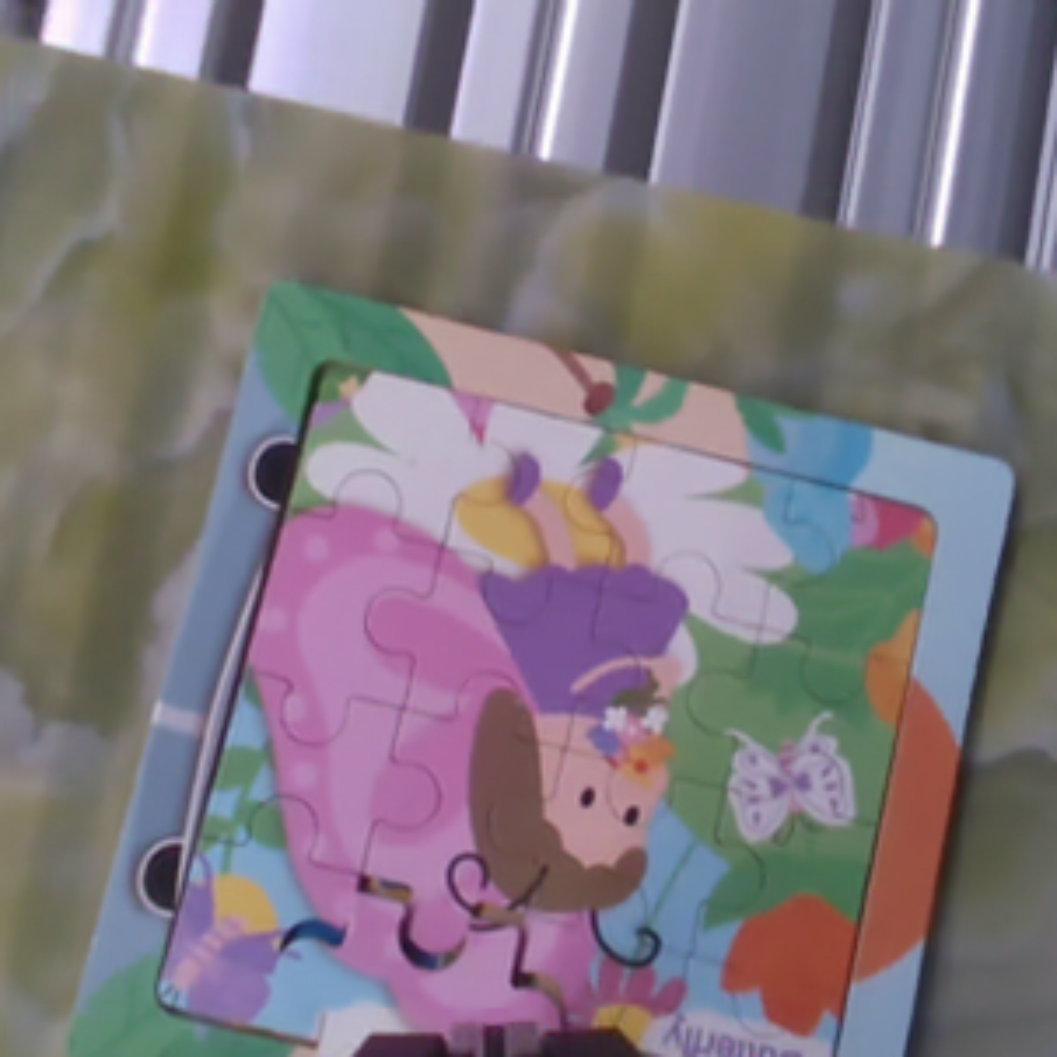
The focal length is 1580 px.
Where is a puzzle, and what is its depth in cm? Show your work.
Position in the image: (551, 799)
Edges: (220, 668), (945, 809)
Size in the image = sqrt((945 - 220)**2 + (809 - 668)**2) = 739 px
Real size ~ 13.8 cm
Distance from the camera = focal length * real size / size in the image = 1580 * 13.8 / 739 = 29.5 cm
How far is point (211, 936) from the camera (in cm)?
28.4
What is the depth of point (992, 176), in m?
0.322
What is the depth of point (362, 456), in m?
0.296
